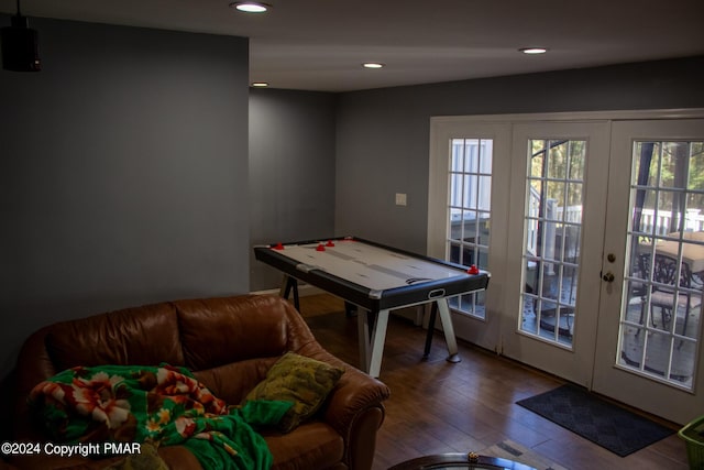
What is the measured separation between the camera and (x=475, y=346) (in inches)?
198

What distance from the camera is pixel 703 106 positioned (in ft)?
11.2

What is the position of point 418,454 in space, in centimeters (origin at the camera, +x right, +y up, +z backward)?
(37, -122, -333)

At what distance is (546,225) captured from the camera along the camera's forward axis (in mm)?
4406

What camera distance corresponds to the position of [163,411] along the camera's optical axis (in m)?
2.54

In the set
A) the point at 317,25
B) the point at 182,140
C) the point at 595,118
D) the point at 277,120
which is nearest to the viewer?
the point at 317,25

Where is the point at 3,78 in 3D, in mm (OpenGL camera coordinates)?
(-1553, 697, -2664)

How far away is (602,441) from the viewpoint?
3.46 m

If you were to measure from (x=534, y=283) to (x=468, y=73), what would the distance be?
166cm

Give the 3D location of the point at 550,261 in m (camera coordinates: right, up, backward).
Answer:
(1.46, -0.19, -4.41)

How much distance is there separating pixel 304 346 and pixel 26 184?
1576 millimetres

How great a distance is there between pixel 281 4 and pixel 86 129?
49.7 inches

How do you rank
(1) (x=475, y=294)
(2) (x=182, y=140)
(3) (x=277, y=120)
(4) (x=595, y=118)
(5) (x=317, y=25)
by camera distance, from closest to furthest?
(5) (x=317, y=25), (2) (x=182, y=140), (4) (x=595, y=118), (1) (x=475, y=294), (3) (x=277, y=120)

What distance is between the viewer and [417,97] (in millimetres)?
5375

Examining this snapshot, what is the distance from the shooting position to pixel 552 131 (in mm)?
4246

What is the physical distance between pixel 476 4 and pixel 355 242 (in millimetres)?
3719

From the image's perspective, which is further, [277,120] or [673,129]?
[277,120]

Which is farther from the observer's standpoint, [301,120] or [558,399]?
[301,120]

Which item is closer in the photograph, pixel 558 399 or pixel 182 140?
pixel 182 140

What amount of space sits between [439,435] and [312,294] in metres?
3.21

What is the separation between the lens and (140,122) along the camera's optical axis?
9.87 feet

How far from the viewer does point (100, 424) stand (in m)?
2.37

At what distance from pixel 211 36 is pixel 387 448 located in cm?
244
